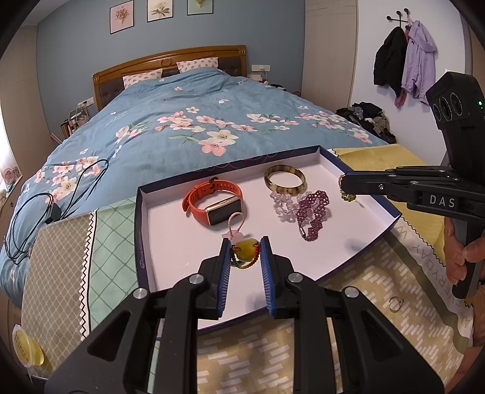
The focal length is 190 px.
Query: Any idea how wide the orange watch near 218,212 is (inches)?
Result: 2.6 in
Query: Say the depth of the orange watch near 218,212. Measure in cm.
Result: 20.0 cm
